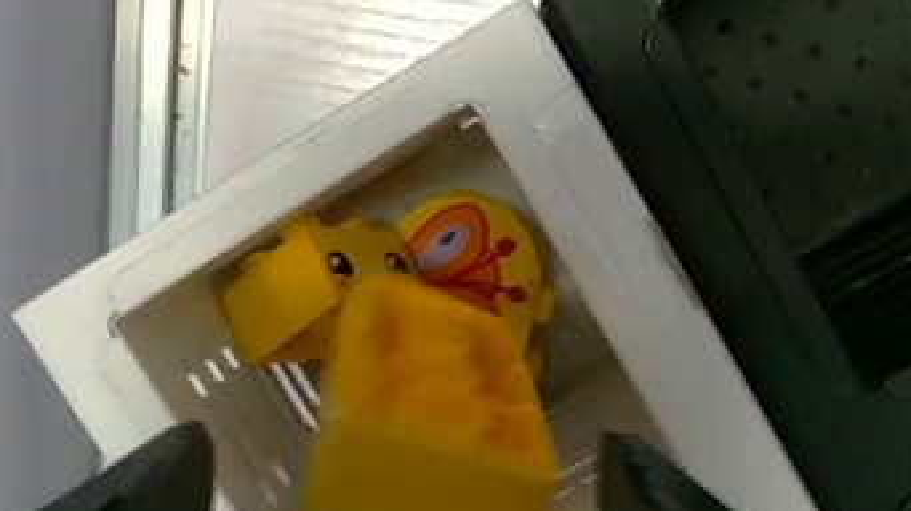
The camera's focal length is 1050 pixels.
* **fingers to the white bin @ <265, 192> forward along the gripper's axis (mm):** 49
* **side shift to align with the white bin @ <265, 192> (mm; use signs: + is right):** -25
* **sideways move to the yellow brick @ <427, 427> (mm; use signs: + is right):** 3
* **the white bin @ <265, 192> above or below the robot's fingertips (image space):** above
